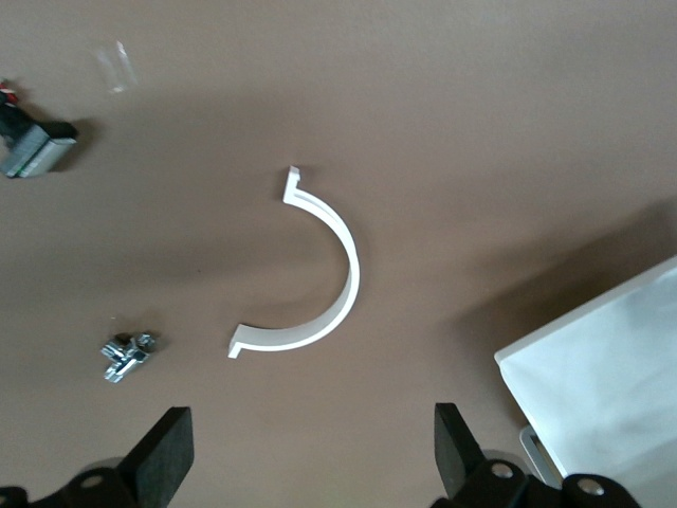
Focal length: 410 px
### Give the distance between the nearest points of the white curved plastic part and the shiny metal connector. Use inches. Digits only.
3.0

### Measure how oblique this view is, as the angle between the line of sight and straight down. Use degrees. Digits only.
26

